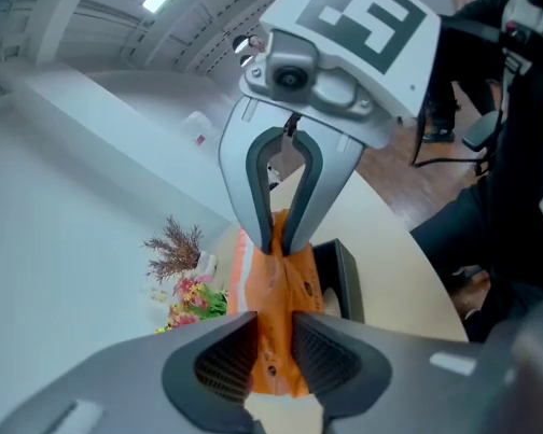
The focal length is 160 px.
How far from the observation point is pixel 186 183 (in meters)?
0.941

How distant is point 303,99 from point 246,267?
123mm

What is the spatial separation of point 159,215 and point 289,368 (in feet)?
3.679

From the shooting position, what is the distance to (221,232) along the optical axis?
1087mm

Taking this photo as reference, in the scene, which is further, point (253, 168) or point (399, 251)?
point (399, 251)

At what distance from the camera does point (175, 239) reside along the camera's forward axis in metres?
0.530

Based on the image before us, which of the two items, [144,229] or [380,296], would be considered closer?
[380,296]

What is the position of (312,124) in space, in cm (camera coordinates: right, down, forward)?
(2.7, -6.2, 10.0)

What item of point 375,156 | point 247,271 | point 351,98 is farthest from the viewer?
point 375,156

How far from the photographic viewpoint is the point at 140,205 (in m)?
0.861

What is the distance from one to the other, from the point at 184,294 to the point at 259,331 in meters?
0.281

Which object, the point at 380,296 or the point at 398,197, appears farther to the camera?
the point at 398,197

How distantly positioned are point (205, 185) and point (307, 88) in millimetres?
1088

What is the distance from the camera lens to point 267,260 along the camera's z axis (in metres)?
0.112

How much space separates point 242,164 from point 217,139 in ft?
5.055

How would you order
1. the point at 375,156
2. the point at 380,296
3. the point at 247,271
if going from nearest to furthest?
1. the point at 247,271
2. the point at 380,296
3. the point at 375,156

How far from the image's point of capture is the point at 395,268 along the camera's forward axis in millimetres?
231

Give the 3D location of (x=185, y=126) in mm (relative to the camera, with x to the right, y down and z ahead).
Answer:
(-745, -810, 1260)

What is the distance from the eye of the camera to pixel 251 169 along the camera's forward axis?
108 mm

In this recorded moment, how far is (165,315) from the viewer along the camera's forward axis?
0.616 m

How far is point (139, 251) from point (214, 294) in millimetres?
694

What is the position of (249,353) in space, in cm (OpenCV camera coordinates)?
(-1.6, 9.3, 8.7)

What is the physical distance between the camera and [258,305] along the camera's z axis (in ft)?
0.371
